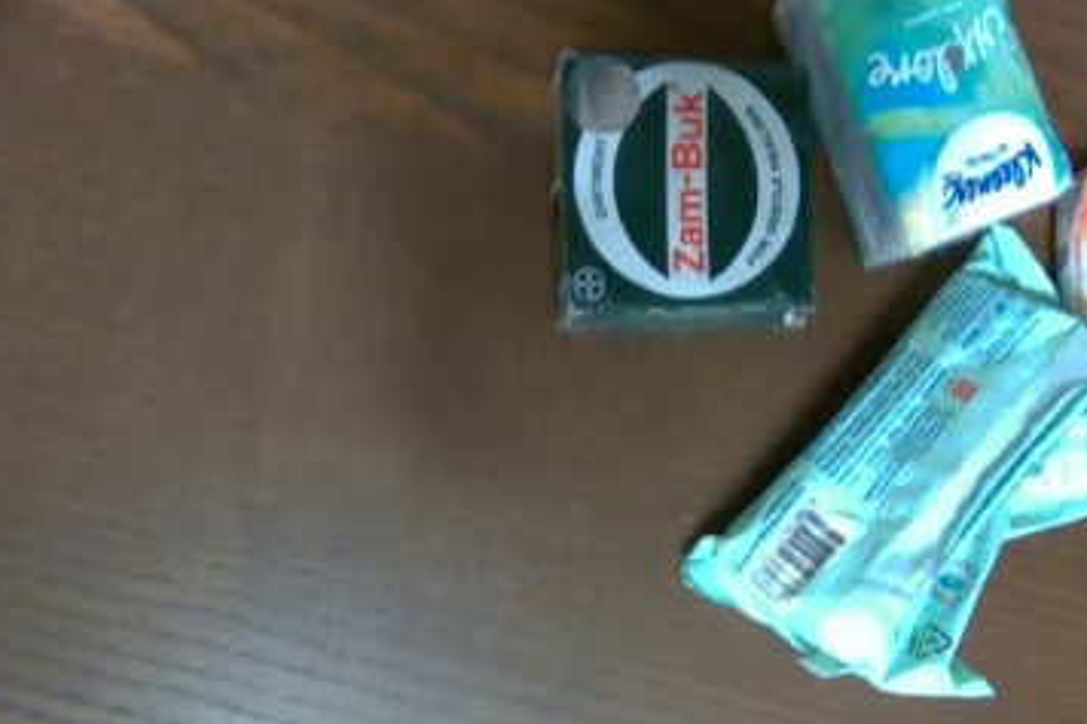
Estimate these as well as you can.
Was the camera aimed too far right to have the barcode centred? no
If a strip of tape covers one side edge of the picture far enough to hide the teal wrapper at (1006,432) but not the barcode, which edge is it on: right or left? right
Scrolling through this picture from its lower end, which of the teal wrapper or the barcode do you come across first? the barcode
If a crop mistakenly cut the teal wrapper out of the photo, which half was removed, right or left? right
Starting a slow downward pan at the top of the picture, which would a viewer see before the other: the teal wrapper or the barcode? the teal wrapper
